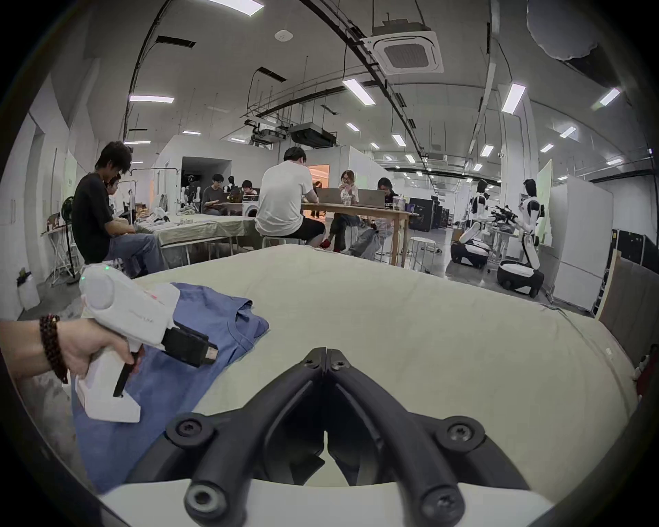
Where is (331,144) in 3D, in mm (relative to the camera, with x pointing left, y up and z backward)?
(-46, 4536, -6542)

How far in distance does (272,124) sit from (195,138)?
268.5cm

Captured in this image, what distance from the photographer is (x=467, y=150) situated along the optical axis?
19.248 feet

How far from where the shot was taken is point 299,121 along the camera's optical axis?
20.862ft

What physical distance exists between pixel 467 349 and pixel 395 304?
247 millimetres

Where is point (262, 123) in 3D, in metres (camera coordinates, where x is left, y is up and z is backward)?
(2.163, 4.539, -5.006)

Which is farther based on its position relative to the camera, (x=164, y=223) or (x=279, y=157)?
(x=279, y=157)

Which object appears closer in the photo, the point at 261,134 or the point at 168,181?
the point at 168,181

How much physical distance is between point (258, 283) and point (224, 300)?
0.165 m

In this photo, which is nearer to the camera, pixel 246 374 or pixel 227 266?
pixel 246 374

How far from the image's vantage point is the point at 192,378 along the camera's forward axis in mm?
232

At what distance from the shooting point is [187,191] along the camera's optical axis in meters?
4.087

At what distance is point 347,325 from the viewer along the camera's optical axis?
436mm

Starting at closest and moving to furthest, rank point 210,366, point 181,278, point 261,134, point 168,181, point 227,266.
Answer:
point 210,366, point 181,278, point 227,266, point 168,181, point 261,134

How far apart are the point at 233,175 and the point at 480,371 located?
24.783 feet

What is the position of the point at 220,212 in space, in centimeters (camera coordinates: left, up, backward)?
(196.3, 92.3, -307.4)

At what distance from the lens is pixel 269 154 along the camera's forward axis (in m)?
6.853

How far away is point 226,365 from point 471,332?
0.559 m

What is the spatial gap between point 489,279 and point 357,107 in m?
7.312

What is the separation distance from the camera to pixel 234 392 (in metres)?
0.230

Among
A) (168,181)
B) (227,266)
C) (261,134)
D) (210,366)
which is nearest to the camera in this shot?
(210,366)

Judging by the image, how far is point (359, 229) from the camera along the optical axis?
288.2 cm

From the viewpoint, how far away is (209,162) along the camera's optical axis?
5.412 meters
